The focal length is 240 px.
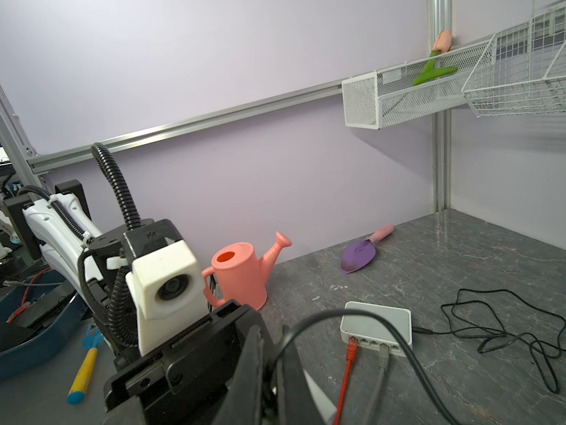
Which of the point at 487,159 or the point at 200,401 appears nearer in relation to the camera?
the point at 200,401

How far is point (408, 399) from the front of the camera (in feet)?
1.06

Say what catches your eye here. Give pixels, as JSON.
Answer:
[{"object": "red cable", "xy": [347, 371]}, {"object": "cord", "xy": [327, 314]}]

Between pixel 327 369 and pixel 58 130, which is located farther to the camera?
pixel 58 130

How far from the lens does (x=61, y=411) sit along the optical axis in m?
0.40

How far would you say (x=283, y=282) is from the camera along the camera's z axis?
588 millimetres

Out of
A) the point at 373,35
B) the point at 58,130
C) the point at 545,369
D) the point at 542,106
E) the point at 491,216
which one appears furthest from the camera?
the point at 491,216

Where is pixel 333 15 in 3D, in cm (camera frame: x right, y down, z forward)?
(11.7, -43.4, 55.6)

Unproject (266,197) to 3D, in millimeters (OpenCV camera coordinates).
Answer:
(-46, -40, 647)

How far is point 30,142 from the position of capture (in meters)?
0.49

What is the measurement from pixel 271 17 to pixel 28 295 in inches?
39.86

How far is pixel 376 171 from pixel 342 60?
29.5 cm

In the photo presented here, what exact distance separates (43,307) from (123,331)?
0.69m

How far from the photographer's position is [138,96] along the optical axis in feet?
1.67

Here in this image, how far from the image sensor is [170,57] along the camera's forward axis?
0.50 m

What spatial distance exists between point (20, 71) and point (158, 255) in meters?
0.65

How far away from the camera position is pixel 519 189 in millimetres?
566

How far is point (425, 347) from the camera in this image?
1.242ft
